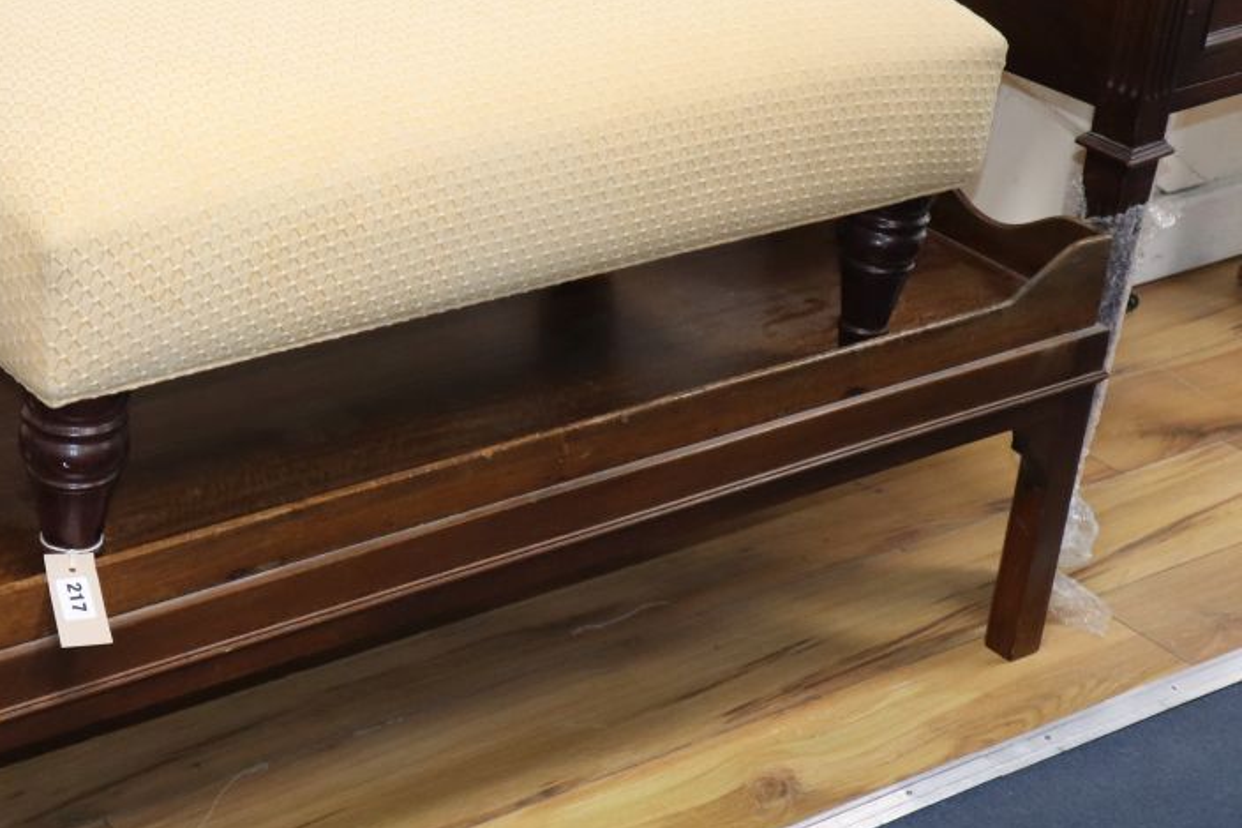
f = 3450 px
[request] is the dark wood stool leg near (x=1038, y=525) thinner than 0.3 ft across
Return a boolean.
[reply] true
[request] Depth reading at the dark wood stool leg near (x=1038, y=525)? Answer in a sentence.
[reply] From the lens, the dark wood stool leg near (x=1038, y=525) is about 10.0 ft away.
